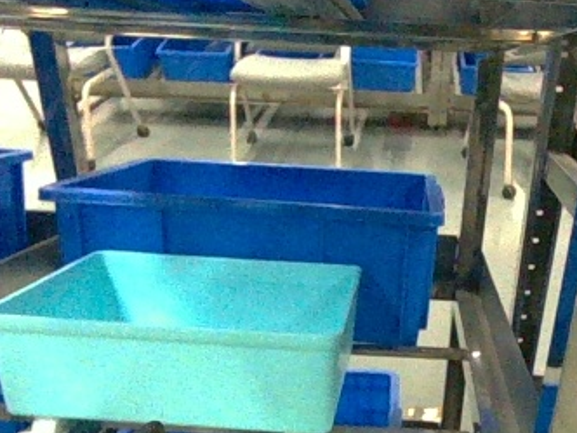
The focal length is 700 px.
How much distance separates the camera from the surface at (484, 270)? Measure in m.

The camera is separated from the surface at (484, 270) by 1.039 m.

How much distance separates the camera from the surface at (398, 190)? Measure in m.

The camera is separated from the surface at (398, 190) by 1.150 m.

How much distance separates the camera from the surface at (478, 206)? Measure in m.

The camera is separated from the surface at (478, 206) by 1.092 m.

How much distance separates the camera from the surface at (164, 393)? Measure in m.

The camera is separated from the surface at (164, 393) by 0.648 m.

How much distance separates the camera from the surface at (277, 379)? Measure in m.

The camera is separated from the surface at (277, 379) by 0.626 m.

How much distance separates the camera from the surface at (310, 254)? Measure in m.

The camera is separated from the surface at (310, 254) by 0.864 m.

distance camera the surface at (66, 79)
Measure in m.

Looking through the camera, the surface at (66, 79) is about 1.176 m away.

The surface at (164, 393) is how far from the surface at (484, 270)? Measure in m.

The direct distance between the surface at (484, 270) and the surface at (164, 393) works out to 0.572 m.

